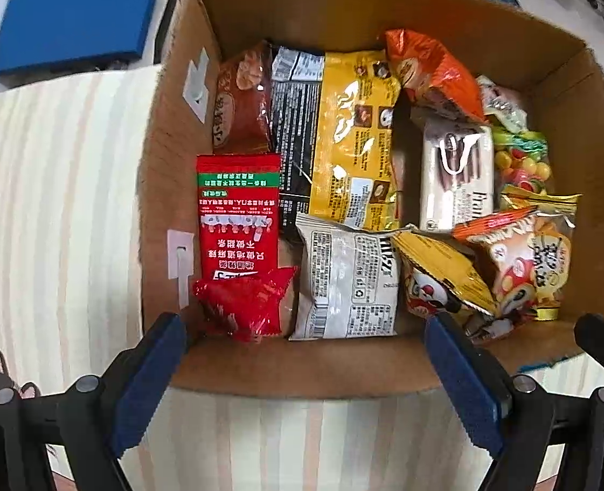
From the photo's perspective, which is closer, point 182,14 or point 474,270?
point 182,14

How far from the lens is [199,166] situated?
215 millimetres

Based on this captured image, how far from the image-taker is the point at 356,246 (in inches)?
8.60

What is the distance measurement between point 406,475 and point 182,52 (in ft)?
1.261

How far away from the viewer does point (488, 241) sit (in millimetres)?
190

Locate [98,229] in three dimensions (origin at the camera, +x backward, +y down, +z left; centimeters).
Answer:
(-25.2, -1.0, 17.9)

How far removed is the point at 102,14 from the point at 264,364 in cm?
73.8

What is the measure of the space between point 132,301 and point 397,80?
278 mm

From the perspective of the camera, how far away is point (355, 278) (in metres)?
0.219

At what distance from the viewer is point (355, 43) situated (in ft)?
0.760

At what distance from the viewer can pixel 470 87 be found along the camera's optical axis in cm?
19.9

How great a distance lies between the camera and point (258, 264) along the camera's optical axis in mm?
222

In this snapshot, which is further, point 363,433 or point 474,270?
point 363,433

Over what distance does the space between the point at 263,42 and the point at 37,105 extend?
0.874ft

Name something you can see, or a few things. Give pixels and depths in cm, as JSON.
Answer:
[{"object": "white wafer pack", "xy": [458, 174], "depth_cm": 22.7}, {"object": "yellow bag", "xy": [353, 137], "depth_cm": 21.5}, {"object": "red pack", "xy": [237, 223], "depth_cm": 21.8}, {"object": "orange bag", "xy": [431, 72], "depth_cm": 18.9}, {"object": "striped tablecloth", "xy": [21, 191], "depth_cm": 24.9}, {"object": "open cardboard box", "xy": [587, 201], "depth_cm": 20.4}]

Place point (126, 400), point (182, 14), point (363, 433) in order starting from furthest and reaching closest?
point (363, 433) → point (182, 14) → point (126, 400)

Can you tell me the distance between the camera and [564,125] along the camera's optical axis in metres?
0.220

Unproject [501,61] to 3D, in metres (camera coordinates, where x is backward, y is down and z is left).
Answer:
(-0.229, -0.166, -0.186)
